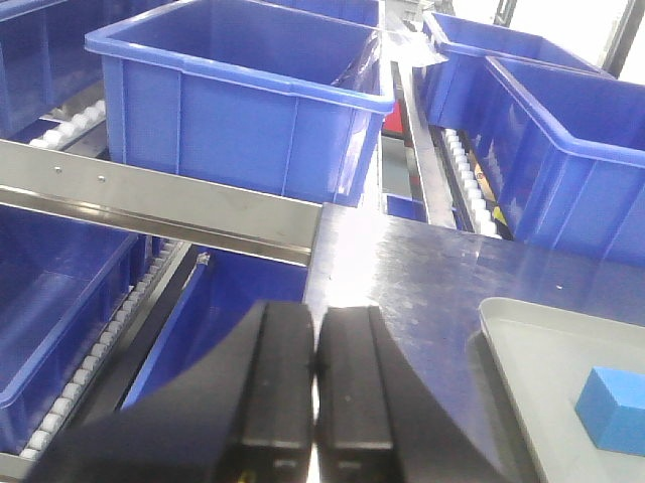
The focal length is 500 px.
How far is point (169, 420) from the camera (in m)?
0.067
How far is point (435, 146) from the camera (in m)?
0.953
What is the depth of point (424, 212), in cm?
66.9
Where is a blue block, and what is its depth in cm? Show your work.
Position in the image: (614, 408)
Endpoints: (609, 368), (609, 450)
Apparent size = 450 − 368 = 82 px
True size ≈ 4.8 cm
Depth = focal length × true size / apparent size = 500 × 4.8 / 82 = 29.3 cm
